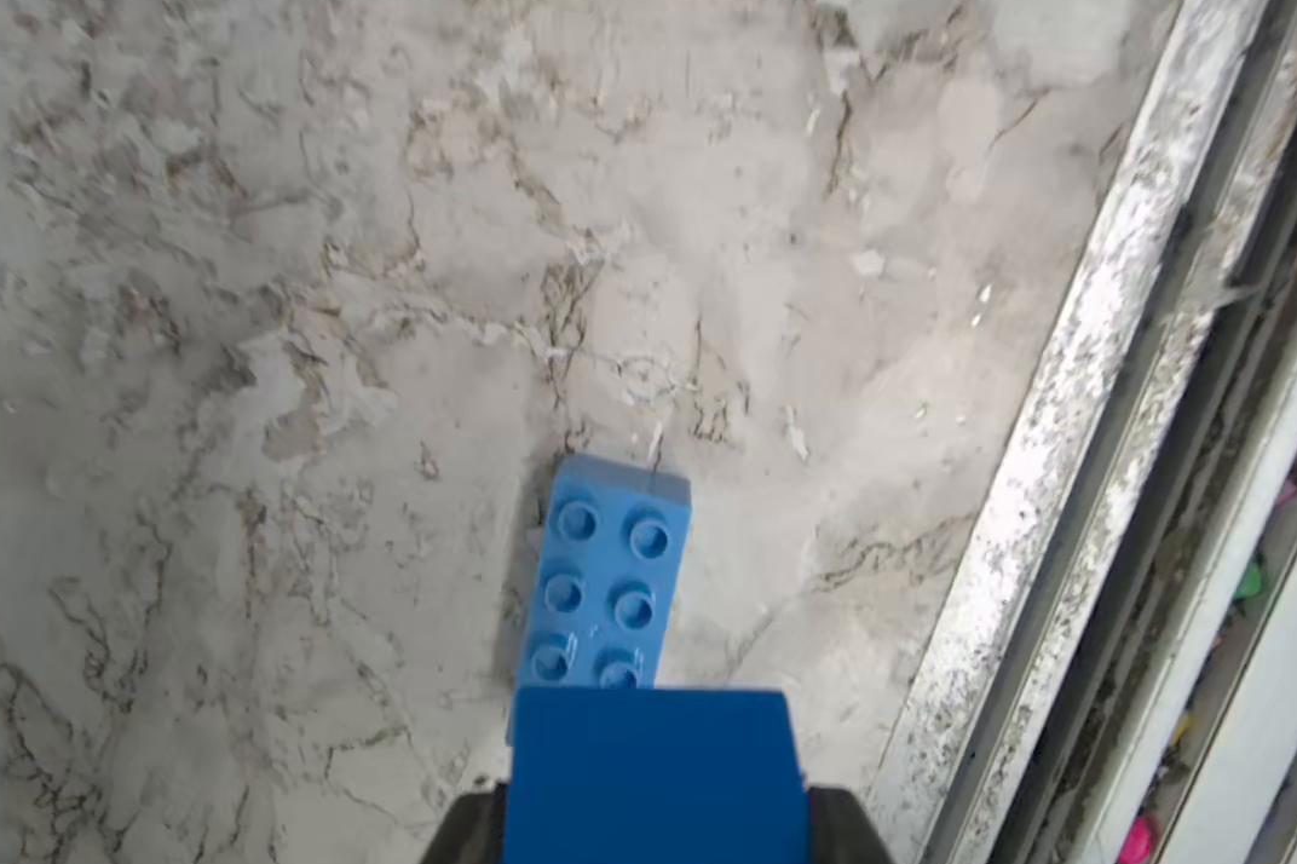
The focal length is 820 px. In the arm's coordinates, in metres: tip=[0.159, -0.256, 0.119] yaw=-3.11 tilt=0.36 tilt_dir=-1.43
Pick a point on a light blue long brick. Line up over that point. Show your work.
Light blue long brick: pixel (607, 580)
Spot straight below the gripper: (637, 825)
Gap right in the image ≈ -0.010 m
Gap up in the image ≈ -0.005 m (measured parallel to the ground, though from here the point appears above the landing spot)
Image right, in the arm's axes = (cos(yaw), sin(yaw)) = (cos(-3.11), sin(-3.11)) = (-1.000, -0.032)
Image up, in the arm's axes = (-sin(yaw), cos(yaw)) = (0.032, -1.000)
Move = gap right · image right + gap up · image up = -0.010 · (-1.000, -0.032) + (-0.005) · (0.032, -1.000) = (0.010, 0.005) m
New position = tip + move = (0.159, -0.256) + (0.010, 0.005) = (0.169, -0.251) m
Length of the move = √(0.010² + 0.005²) = 0.011 m
Already lined up (within 0.02 m)? 0.011 < 0.02, so yes
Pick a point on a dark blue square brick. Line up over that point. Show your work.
Dark blue square brick: pixel (652, 753)
Spot straight below the gripper: (637, 825)
Gap right in the image ≈ 0.001 m
Gap up in the image ≈ 0.014 m
Image right, in the arm's axes = (cos(yaw), sin(yaw)) = (cos(-3.11), sin(-3.11)) = (-1.000, -0.032)
Image up, in the arm's axes = (-sin(yaw), cos(yaw)) = (0.032, -1.000)
Move = gap right · image right + gap up · image up = 0.001 · (-1.000, -0.032) + 0.014 · (0.032, -1.000) = (-0.001, -0.014) m
New position = tip + move = (0.159, -0.256) + (-0.001, -0.014) = (0.158, -0.270) m
Length of the move = √((-0.001)² + (-0.014)²) = 0.014 m
Already lined up (within 0.02 m)? 0.014 < 0.02, so yes
